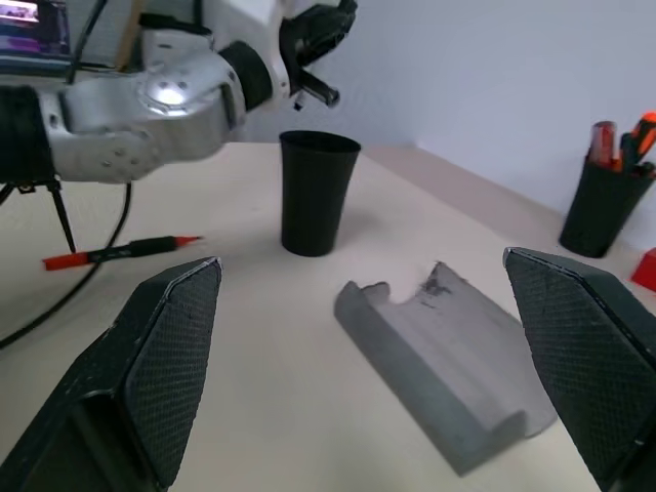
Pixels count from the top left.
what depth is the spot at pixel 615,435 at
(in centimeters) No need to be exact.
6

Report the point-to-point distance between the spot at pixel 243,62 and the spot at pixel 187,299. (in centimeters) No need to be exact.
25

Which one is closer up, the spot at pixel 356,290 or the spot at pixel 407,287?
spot at pixel 356,290

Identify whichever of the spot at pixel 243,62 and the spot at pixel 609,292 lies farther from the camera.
spot at pixel 243,62

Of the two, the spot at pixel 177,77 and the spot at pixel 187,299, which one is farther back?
spot at pixel 177,77

